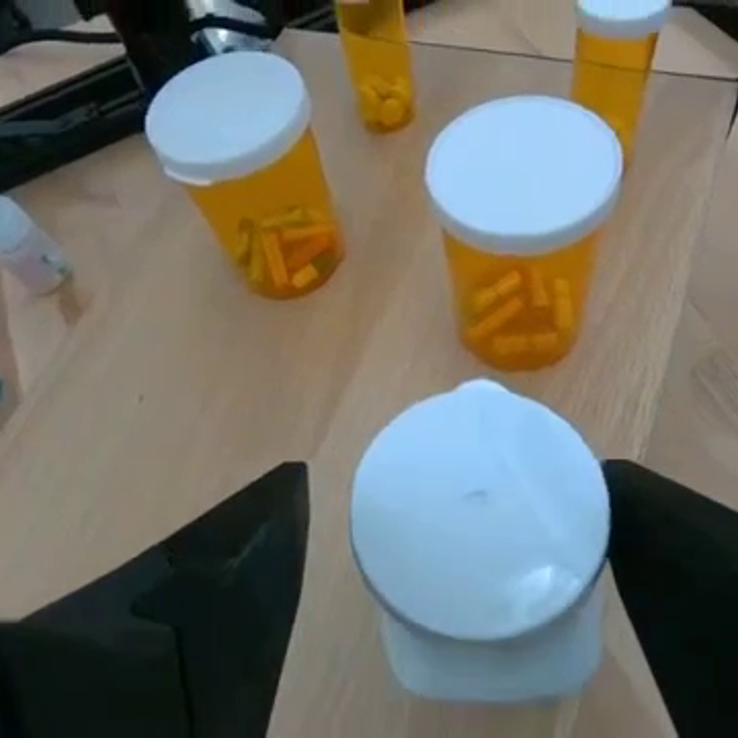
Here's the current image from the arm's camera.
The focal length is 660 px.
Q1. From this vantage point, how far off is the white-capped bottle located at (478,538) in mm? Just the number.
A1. 93

